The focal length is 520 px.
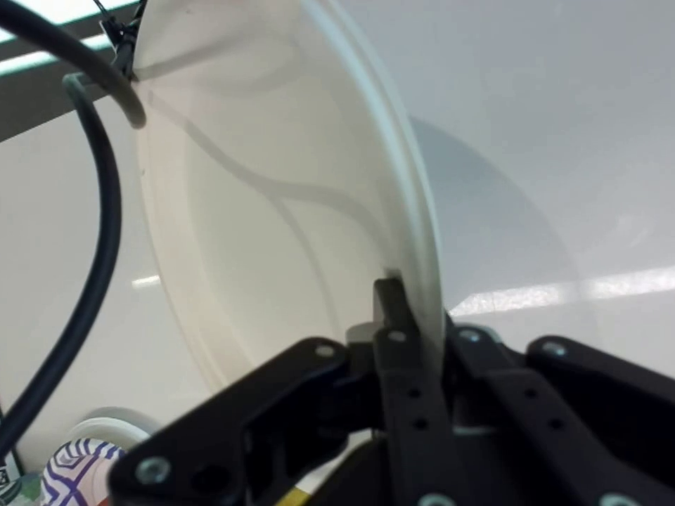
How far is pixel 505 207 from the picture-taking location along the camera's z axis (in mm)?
284

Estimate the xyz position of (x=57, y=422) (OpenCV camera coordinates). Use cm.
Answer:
(-25.8, 15.7, 46.3)

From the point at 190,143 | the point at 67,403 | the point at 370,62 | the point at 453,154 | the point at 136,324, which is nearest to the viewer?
the point at 370,62

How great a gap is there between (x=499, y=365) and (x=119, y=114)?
1.095ft

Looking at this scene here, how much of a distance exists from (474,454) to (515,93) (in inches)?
8.89

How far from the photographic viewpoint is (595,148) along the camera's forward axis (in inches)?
10.40

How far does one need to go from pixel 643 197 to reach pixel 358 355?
0.20m

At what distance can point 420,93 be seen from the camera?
28.8 centimetres

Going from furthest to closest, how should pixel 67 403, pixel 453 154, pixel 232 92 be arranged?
pixel 67 403
pixel 453 154
pixel 232 92

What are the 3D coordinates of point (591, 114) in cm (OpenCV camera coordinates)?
(12.5, -6.8, 26.2)

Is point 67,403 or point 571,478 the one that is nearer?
point 571,478

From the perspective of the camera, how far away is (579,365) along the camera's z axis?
0.12 m

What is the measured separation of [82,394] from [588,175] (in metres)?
0.42

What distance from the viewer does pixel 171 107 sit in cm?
21.6

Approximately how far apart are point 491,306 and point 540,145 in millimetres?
92

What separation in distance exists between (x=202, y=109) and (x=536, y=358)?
0.516ft

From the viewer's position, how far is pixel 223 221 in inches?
9.14

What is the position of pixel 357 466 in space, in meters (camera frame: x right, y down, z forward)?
(0.003, 0.037, 0.089)

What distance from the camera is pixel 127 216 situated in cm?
38.1

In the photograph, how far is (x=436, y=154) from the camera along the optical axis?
0.29 m

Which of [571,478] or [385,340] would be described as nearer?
[571,478]

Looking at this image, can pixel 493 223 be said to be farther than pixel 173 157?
Yes

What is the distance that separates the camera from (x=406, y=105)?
291 millimetres
